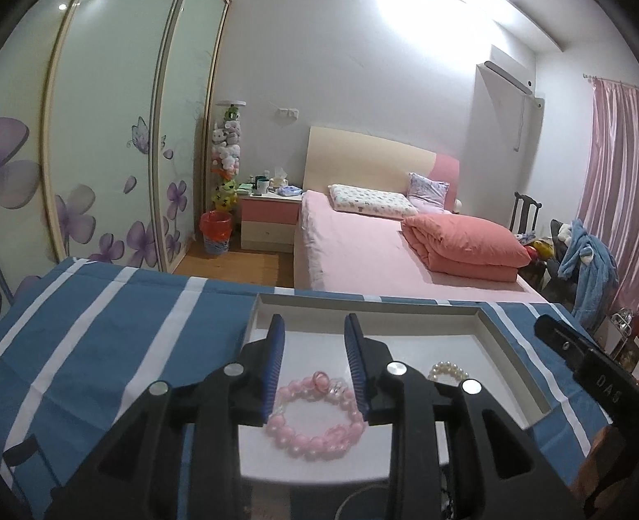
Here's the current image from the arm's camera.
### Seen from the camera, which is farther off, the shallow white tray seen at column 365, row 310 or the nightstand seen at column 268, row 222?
nightstand

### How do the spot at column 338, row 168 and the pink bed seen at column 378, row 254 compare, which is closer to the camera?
pink bed seen at column 378, row 254

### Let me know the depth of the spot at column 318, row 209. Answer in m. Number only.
1.70

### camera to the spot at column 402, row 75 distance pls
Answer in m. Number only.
1.71

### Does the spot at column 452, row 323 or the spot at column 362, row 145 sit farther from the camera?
spot at column 362, row 145

